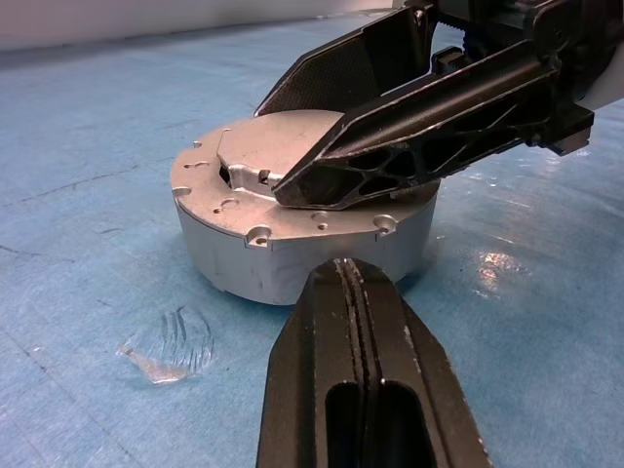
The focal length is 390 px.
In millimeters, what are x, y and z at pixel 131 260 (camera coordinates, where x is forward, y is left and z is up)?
(154, 74, -9)

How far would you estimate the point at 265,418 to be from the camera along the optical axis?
57 millimetres

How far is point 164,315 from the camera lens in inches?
5.09

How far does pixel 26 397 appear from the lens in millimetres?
104

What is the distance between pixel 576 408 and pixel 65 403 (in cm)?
14.0

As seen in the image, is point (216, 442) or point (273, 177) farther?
point (273, 177)

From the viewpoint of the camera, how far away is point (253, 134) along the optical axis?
14.0 centimetres

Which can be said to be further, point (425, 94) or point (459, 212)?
point (459, 212)

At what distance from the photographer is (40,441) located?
0.094m

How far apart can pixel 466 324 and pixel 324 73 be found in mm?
109

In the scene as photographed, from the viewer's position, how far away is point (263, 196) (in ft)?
0.389

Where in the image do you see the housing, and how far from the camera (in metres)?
(292, 258), 0.108 metres

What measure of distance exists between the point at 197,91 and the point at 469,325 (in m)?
0.336

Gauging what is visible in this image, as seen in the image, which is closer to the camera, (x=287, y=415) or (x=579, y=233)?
(x=287, y=415)

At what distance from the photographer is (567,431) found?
0.330ft

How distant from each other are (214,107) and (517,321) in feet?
0.923

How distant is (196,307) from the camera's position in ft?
0.435

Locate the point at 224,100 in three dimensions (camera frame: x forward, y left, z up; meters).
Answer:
(0.339, 0.080, 0.123)
